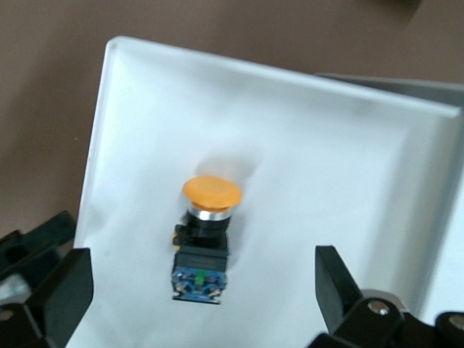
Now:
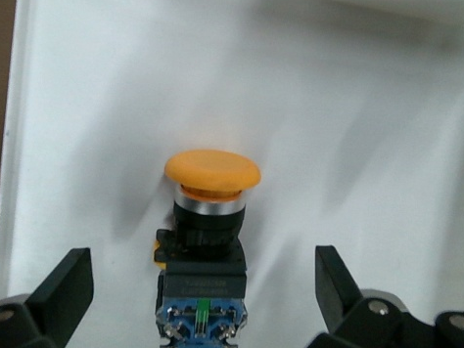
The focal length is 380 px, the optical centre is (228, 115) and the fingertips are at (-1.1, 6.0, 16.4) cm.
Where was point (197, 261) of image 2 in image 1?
[198, 246]
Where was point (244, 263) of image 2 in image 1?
[227, 251]
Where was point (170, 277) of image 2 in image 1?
[181, 254]
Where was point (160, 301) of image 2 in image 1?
[174, 269]
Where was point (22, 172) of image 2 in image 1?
[95, 182]
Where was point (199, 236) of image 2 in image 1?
[200, 231]
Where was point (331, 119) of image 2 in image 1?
[291, 162]
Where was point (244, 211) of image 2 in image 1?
[230, 219]
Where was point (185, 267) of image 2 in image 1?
[191, 249]
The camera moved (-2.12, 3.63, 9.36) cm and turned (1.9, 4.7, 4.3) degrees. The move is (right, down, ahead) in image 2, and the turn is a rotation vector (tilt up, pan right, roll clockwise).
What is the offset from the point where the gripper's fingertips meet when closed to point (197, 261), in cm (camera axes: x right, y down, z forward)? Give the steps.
Same point in image 1: (198, 246)
Lens distortion: small
With the camera's turn undone = (198, 246) rotated by (-1.9, -4.7, -4.3) degrees = (176, 265)
Shift in x = 176 - 197 = -21 px
Pixels from centre = 176 - 228 = -52 px
Depth = (focal length * move right - pixels from centre * move ahead) / shift = (380 * (-2.12) - (-52) * 9.36) / (-21) = (-805.6 - (-486.72)) / (-21) = -318.88 / (-21) = 15.2 cm
Right of the camera = (x - centre x) * depth / focal length = (197 - 228) * 15.2 / 380 = -1.2 cm
Down from the camera = (y - centre y) * depth / focal length = (261 - 115) * 15.2 / 380 = 5.8 cm
From the fingertips = (right, down, depth) - fingertips = (-1.2, 5.8, 15.2) - (-1.1, 6.0, 16.4) = (-0.1, -0.2, -1.2) cm
Is that point where the fingertips would close? yes
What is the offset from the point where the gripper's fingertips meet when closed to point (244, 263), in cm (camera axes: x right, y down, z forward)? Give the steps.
Same point in image 1: (227, 251)
Lens distortion: small
With the camera's turn undone = (227, 251) rotated by (-1.9, -4.7, -4.3) degrees = (206, 267)
Shift in x = 206 - 244 = -38 px
Pixels from centre = 206 - 228 = -22 px
Depth = (focal length * move right - pixels from centre * move ahead) / shift = (380 * (-2.12) - (-22) * 9.36) / (-38) = (-805.6 - (-205.92)) / (-38) = -599.68 / (-38) = 15.8 cm
Right of the camera = (x - centre x) * depth / focal length = (244 - 228) * 15.8 / 380 = 0.7 cm
Down from the camera = (y - centre y) * depth / focal length = (263 - 115) * 15.8 / 380 = 6.2 cm
From the fingertips = (right, down, depth) - fingertips = (0.7, 6.2, 15.8) - (-1.1, 6.0, 16.4) = (1.8, 0.2, -0.6) cm
Is that point where the fingertips would close? yes
